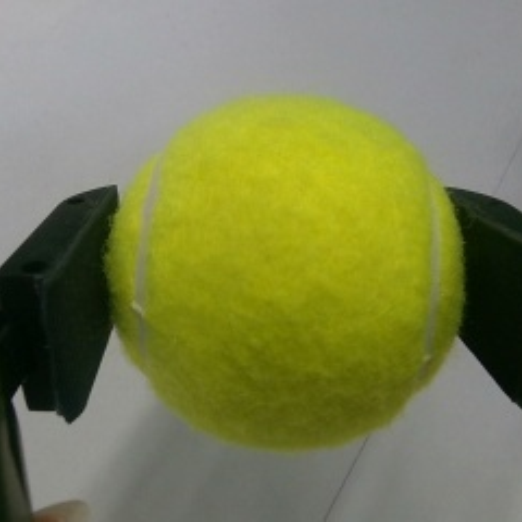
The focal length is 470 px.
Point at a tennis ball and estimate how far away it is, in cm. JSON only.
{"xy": [283, 249], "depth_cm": 7.3}
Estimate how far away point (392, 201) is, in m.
0.08
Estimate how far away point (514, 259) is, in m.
0.08
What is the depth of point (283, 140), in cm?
7.8
